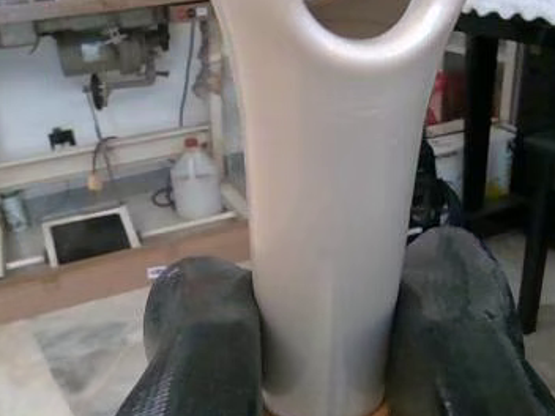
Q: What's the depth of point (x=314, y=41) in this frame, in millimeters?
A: Close to 64 millimeters.
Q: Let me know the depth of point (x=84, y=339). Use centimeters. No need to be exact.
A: 144 centimeters from the camera.
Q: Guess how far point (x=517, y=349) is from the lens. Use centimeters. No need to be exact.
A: Around 9 centimeters.
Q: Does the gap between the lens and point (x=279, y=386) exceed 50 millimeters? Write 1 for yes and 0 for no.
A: 1
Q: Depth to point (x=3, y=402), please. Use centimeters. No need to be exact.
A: Roughly 127 centimeters.
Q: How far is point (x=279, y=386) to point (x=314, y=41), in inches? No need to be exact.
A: My estimate is 2 inches.
